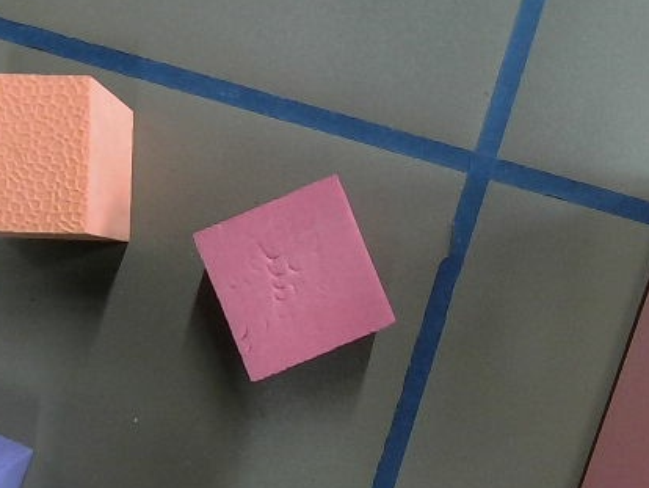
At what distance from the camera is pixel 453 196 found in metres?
0.334

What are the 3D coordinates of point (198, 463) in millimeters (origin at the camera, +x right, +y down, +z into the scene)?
(-59, 102, 329)

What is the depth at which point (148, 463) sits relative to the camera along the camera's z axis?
0.329 metres

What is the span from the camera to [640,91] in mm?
337

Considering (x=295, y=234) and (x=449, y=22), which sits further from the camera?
(x=449, y=22)

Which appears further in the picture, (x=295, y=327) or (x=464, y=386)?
(x=464, y=386)

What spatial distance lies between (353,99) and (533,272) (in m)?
0.113

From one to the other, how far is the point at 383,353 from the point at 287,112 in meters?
0.119

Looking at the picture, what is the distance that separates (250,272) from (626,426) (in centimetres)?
17.0

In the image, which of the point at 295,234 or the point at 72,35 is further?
the point at 72,35

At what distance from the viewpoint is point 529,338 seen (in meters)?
0.333

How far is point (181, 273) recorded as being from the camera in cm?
33.1

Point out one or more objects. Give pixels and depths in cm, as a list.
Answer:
- crimson cube [292, 278]: 27.5 cm

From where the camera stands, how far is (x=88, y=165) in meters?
0.274

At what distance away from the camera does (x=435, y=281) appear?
1.093 feet

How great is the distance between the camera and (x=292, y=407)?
331 mm

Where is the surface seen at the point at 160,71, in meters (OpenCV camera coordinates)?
(-0.075, -0.079, 0.334)

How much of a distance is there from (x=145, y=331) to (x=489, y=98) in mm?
190
